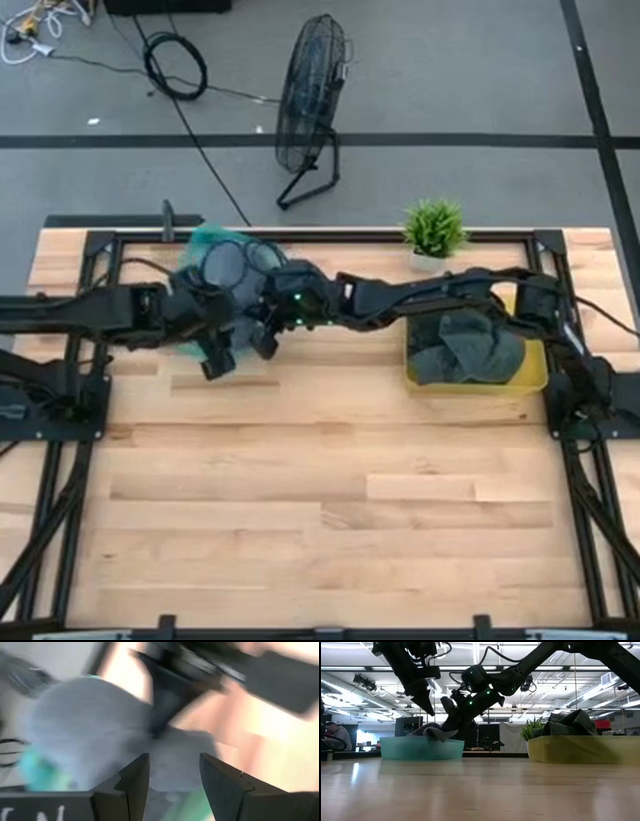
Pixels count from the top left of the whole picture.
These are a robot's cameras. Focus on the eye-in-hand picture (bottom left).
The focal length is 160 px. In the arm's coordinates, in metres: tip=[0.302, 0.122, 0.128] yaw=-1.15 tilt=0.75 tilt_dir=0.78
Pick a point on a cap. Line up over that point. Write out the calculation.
Cap: pixel (89, 727)
Spot straight below the gripper: (197, 777)
Error right in the picture ≈ -0.105 m
Error up in the picture ≈ 0.049 m
Picture right, in the arm's axes = (cos(yaw), sin(yaw)) = (cos(-1.15), sin(-1.15)) = (0.408, -0.913)
Picture up, in the arm's axes = (-sin(yaw), cos(yaw)) = (0.913, 0.408)
Move = error right × picture right + error up × picture up = -0.105 × (0.408, -0.913) + 0.049 × (0.913, 0.408) = (0.002, 0.116) m
Target = tip + move = (0.302, 0.122) + (0.002, 0.116) = (0.304, 0.238) m
Length of the move = √(0.002² + 0.116²) = 0.116 m
Lined up already (within 0.02 m)? 0.116 ≥ 0.02, so no
